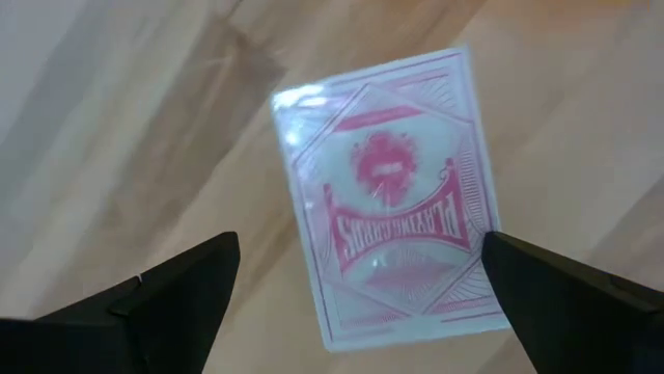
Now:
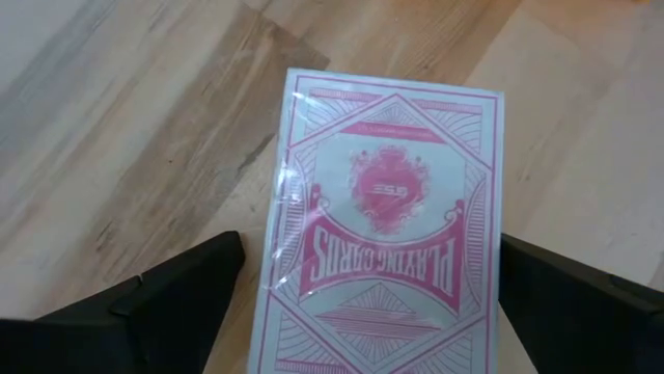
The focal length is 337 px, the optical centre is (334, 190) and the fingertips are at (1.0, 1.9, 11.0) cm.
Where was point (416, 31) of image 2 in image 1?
[379, 29]
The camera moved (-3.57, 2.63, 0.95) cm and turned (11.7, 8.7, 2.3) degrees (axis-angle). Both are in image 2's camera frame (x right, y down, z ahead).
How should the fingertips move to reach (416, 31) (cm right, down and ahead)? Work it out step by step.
In image 1: (379, 29)
Lens distortion: small
With the camera's turn undone = (379, 29) rotated by (-11.7, -8.7, -2.3) degrees = (321, 107)
Disparity in x = 321 - 416 = -95 px
Pixels from centre = 321 - 334 = -13 px
Depth = (focal length * move right - pixels from centre * move ahead) / disparity = (337 * (-3.57) - (-13) * 0.95) / (-95) = (-1203.09 - (-12.35)) / (-95) = -1190.74 / (-95) = 12.5 cm
Right of the camera = (x - centre x) * depth / focal length = (416 - 334) * 12.5 / 337 = 3.0 cm
Down from the camera = (y - centre y) * depth / focal length = (31 - 190) * 12.5 / 337 = -5.9 cm
From the fingertips = (right, down, depth) - fingertips = (3.0, -5.9, 12.5) - (1.0, 1.9, 11.0) = (2.0, -7.8, 1.5) cm
Between the fingers? no
